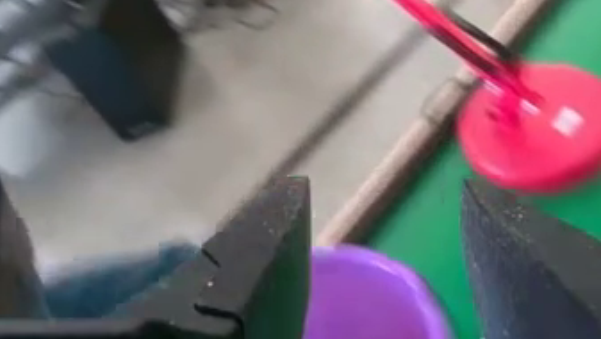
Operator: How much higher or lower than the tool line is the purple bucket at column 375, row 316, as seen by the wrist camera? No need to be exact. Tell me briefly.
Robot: Approximately 219 millimeters down.
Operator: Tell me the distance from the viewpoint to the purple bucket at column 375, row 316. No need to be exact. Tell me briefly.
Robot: Its depth is about 397 millimeters.
